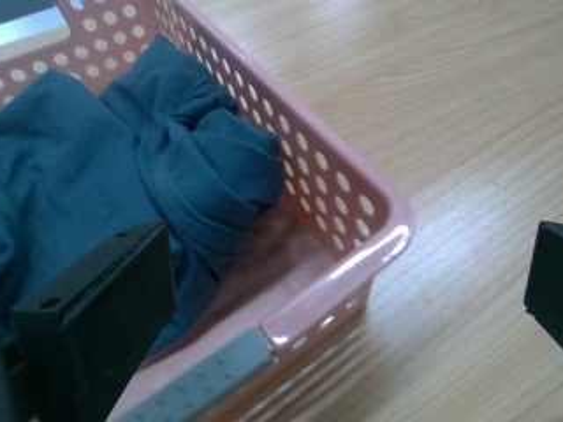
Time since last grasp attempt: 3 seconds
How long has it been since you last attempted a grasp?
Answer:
3 seconds
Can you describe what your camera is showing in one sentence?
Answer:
A crumpled dark blue cloth lies in a pink plastic basket on a light wooden surface, with my dark gripper fingers at the edges of the view.
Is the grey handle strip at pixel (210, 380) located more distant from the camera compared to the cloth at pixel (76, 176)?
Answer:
no
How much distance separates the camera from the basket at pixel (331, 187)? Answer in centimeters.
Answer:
16.9 cm
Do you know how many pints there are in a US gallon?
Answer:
There are 8 pints in a US gallon.
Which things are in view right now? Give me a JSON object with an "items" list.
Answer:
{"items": ["basket", "cloth", "wooden surface", "gripper fingers"]}
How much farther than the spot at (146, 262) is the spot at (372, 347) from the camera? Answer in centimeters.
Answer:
10.2 cm
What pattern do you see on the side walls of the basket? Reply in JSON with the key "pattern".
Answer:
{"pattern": "rows of small round holes"}
